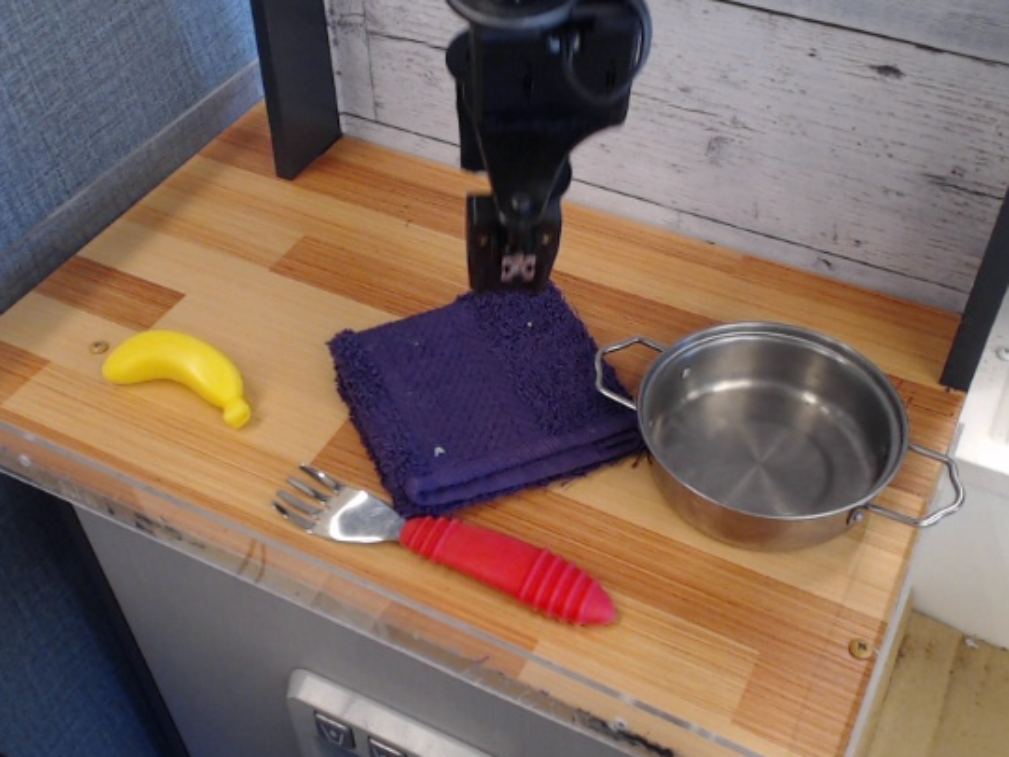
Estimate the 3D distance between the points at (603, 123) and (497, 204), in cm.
4.0
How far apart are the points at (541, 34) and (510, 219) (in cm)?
5.2
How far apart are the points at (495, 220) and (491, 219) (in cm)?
0.1
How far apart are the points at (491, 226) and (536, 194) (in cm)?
1.9
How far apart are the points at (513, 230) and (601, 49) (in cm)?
5.6
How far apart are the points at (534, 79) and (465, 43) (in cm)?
6.2
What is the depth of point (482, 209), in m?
0.343
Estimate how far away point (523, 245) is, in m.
0.337
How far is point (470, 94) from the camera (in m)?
0.346
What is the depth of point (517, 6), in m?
0.301
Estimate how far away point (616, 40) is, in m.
0.314
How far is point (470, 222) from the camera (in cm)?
34.2
